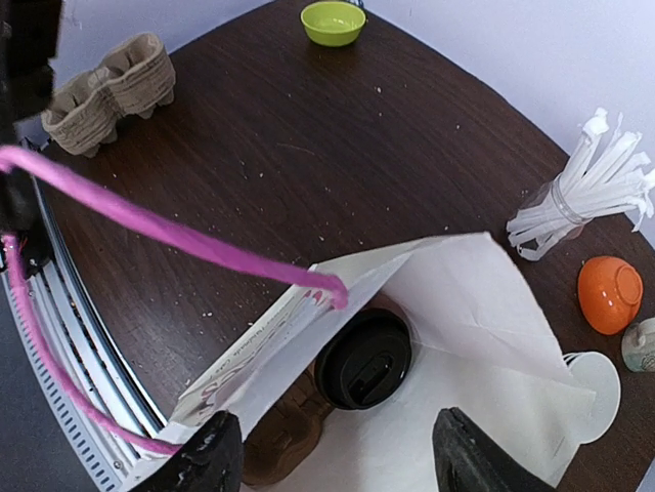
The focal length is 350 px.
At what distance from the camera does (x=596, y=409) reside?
23.5 centimetres

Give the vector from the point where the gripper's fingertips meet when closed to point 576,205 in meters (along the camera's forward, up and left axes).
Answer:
(0.203, 0.094, -0.249)

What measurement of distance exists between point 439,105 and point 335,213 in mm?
262

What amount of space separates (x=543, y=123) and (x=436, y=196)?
284 mm

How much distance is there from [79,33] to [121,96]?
0.226 metres

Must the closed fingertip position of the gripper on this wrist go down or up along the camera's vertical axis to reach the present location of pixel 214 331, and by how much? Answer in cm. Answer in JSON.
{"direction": "down", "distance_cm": 4.6}

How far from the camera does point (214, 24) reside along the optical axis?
2.021 ft

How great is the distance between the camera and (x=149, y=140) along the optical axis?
0.472 m

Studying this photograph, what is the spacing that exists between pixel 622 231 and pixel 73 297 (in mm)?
847

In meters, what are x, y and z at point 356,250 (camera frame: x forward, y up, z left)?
(0.415, -0.008, -0.029)

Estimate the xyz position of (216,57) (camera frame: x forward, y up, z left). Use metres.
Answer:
(0.545, 0.336, 0.211)

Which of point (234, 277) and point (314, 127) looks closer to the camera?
point (234, 277)

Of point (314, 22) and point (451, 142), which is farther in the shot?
point (314, 22)

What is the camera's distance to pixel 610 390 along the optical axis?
241 millimetres

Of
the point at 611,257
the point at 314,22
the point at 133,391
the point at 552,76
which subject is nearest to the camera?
the point at 133,391

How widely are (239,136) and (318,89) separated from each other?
0.148 m

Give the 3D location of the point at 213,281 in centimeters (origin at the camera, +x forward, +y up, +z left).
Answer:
(39.5, -4.5, 14.2)

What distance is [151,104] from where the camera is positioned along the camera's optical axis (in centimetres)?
44.8

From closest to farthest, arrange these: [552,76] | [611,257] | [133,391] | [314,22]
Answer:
[133,391], [611,257], [552,76], [314,22]

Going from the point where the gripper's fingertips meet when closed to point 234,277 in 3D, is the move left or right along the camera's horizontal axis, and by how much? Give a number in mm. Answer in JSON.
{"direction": "left", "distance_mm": 116}

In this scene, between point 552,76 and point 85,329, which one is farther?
point 552,76

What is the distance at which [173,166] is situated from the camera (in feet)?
1.492

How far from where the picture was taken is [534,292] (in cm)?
40.1

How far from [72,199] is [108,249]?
0.130 m

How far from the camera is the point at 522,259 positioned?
16.38 inches

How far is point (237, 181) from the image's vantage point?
0.446 metres

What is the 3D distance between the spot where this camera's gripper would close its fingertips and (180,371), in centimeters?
32.9
